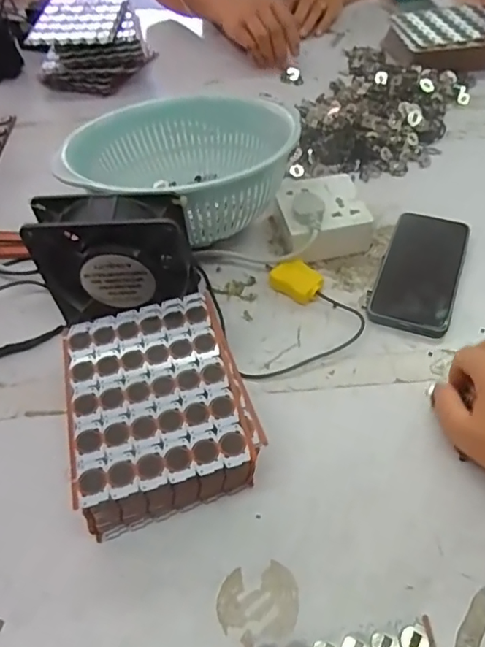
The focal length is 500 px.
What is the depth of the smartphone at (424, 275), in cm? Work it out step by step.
Edge pixels: (433, 217), (405, 331)
True size across the line of sight ≈ 11.9 cm
Size in the image = √((433 − 405)² + (331 − 217)²) = 117 px
Depth = focal length × true size / size in the image = 500 × 11.9 / 117 = 50.9 cm
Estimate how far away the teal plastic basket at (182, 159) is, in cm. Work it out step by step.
Edge pixels: (53, 172), (286, 172)
True size across the line of sight ≈ 23.8 cm
Size in the image = 286 − 53 = 233 px
Depth = focal length × true size / size in the image = 500 × 23.8 / 233 = 51.1 cm
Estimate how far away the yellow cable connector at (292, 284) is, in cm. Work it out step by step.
Edge pixels: (271, 268), (314, 299)
True size across the line of sight ≈ 5.1 cm
Size in the image = √((314 − 271)² + (299 − 268)²) = 53 px
Depth = focal length × true size / size in the image = 500 × 5.1 / 53 = 48.1 cm
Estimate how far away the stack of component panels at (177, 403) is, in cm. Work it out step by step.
Edge pixels: (111, 316), (183, 510)
True size across the line of sight ≈ 15.9 cm
Size in the image = √((183 − 111)² + (510 − 316)²) = 207 px
Depth = focal length × true size / size in the image = 500 × 15.9 / 207 = 38.4 cm
